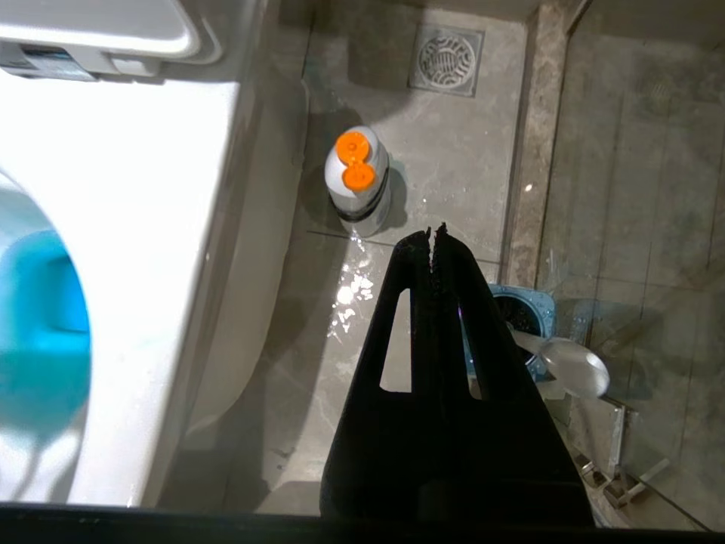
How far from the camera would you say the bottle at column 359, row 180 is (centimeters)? 45.0 centimetres
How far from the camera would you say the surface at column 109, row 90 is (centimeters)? 31.4 centimetres
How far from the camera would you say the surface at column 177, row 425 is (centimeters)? 32.5 centimetres
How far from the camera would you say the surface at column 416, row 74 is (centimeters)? 74.7 centimetres
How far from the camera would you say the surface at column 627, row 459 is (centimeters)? 38.0 centimetres
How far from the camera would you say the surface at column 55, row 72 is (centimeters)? 30.9 centimetres
